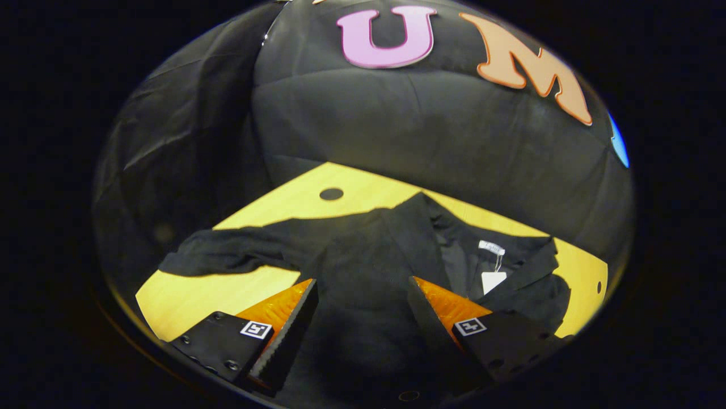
Camera-to-surface at (389, 236) range? Answer in a sentence. In this image, the depth of the surface at (389, 236) is roughly 280 mm.
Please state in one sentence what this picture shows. The picture is a fisheye view of a black garment with a white tag spread over a light yellow wooden table, with the two jaws of a gripper in the foreground.
Camera-wise, the surface at (205, 259) or the wooden table at (363, 190), which is closer? Answer in a sentence. Looking at the surface at (205, 259) and the wooden table at (363, 190), what sits nearer the lens is the surface at (205, 259).
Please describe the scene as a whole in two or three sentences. A black long-sleeved garment lies spread on a yellowish wooden tabletop that has round dark holes in it, and a white tag hangs near the garment's collar. Two black and orange gripper jaws bearing black-and-white square markers reach in from the bottom of the view. Behind the table is a dark, fabric-like backdrop with large colored letters, including a pink U and an orange M.
